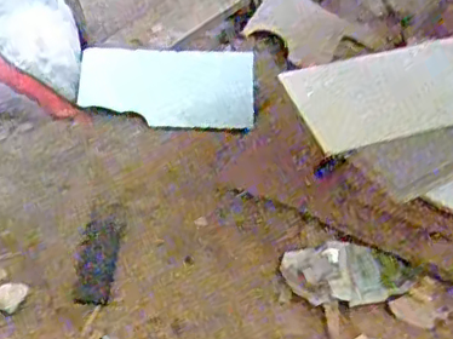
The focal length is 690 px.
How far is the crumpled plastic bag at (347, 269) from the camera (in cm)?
78.5
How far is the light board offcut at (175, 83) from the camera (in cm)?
98.2
